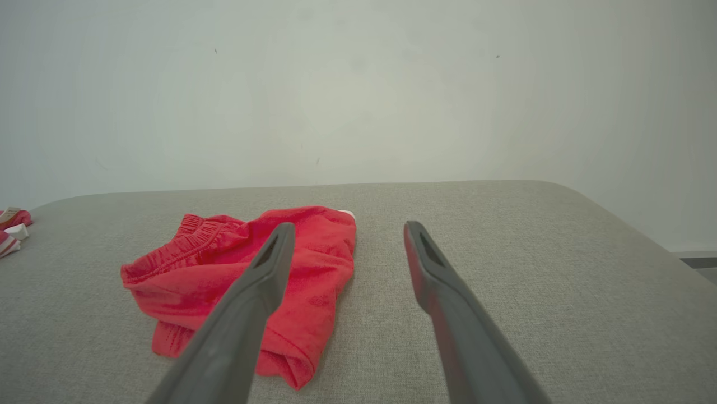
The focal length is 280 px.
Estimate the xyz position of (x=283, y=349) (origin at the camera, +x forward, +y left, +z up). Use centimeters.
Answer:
(17.3, 4.9, -8.0)

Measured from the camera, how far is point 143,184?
711 millimetres

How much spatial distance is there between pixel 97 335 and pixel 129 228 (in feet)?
0.633

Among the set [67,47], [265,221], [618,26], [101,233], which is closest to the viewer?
[265,221]

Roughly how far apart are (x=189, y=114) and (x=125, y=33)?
0.665ft

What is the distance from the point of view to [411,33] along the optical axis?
528 mm

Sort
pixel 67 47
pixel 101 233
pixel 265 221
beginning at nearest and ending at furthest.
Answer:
pixel 265 221 → pixel 101 233 → pixel 67 47

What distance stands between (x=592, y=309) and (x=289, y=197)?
0.396 m

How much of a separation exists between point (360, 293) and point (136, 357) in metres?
0.187

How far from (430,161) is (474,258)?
0.401m

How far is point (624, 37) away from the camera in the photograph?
0.502 metres

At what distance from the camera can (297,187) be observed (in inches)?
19.21

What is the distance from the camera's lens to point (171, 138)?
0.651 metres

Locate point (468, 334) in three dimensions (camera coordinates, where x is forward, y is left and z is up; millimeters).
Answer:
(67, -27, -27)

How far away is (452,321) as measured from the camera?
0.072 m

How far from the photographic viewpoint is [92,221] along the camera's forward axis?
0.398 m

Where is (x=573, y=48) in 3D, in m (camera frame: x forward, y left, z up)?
(0.519, -0.423, 0.348)

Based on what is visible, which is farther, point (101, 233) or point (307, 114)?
point (307, 114)

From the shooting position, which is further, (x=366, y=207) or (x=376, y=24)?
(x=376, y=24)

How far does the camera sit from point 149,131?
646mm

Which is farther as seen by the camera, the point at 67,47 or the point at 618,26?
the point at 67,47

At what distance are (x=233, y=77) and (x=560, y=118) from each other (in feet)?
2.343

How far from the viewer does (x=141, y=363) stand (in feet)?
0.672
